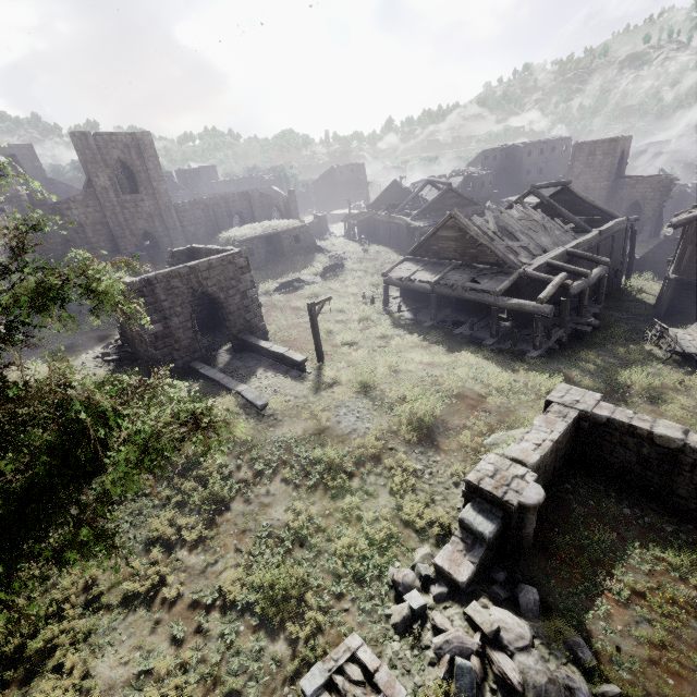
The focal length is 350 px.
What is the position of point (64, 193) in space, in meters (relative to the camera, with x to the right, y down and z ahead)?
(-34.62, -18.94, 42.53)

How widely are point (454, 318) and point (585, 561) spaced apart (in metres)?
15.8

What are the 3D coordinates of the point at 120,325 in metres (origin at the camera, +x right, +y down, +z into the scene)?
(-12.19, -1.25, 18.62)

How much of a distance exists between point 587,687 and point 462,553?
9.33 ft

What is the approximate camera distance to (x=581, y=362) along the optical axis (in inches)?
672

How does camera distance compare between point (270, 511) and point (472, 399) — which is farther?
point (472, 399)

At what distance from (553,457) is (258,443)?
947 cm

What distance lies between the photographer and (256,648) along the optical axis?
23.8 feet

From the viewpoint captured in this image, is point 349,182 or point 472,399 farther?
point 349,182

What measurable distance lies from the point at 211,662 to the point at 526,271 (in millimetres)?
20715

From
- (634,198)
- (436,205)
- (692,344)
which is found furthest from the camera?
(634,198)

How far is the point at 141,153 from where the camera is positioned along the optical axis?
31297mm

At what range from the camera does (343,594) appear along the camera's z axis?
8234 millimetres

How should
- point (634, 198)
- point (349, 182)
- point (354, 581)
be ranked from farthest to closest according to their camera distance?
point (349, 182) > point (634, 198) > point (354, 581)

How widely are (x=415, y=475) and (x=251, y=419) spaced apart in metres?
6.42

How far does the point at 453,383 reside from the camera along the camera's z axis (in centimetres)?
1515

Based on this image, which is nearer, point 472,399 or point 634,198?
point 472,399

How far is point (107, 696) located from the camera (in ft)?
21.6

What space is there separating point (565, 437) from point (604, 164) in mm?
45518

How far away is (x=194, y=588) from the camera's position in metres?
8.29

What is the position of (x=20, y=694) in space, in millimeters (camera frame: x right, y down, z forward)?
(-6279, 6612, 6664)

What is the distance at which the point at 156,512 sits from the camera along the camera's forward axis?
33.8 ft

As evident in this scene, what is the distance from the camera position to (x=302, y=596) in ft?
26.9
